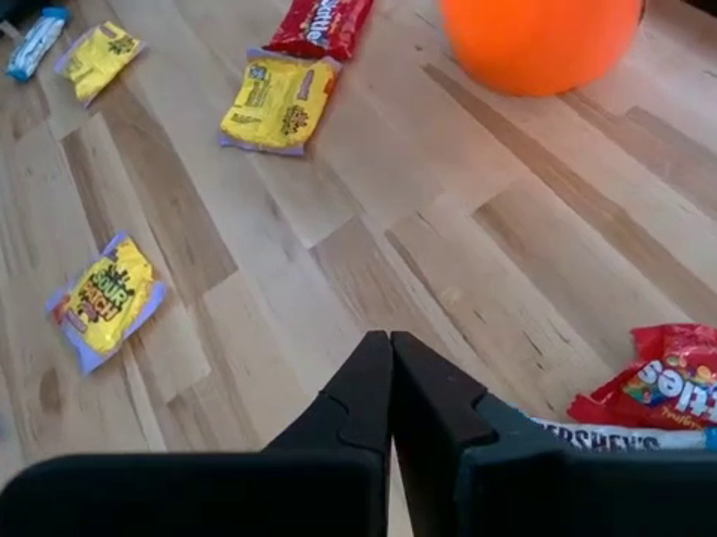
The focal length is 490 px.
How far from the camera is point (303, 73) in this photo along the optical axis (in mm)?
348

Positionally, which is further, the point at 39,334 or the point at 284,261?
the point at 39,334

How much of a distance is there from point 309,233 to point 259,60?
0.155 meters

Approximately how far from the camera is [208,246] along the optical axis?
327 mm

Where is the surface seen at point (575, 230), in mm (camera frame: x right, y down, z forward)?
(116, -20, 260)

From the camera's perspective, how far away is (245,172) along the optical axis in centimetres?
34.4

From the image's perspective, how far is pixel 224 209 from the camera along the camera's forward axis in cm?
33.6

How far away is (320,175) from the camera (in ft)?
1.063

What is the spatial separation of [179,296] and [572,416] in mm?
242

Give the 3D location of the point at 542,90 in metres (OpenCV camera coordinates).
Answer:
(0.111, -0.107, 0.292)

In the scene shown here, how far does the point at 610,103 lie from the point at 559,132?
0.033 metres

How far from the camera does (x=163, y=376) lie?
29.7 centimetres

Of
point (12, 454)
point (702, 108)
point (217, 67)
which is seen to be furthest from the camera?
point (217, 67)

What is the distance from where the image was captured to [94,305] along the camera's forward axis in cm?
32.0

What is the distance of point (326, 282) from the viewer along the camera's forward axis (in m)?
0.291

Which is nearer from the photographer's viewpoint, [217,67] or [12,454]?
[12,454]

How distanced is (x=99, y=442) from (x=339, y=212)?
20.5 cm

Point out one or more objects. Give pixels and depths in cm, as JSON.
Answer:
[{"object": "blue-and-white bar", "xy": [608, 437], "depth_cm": 20.7}, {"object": "red packet", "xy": [698, 387], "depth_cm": 20.3}]
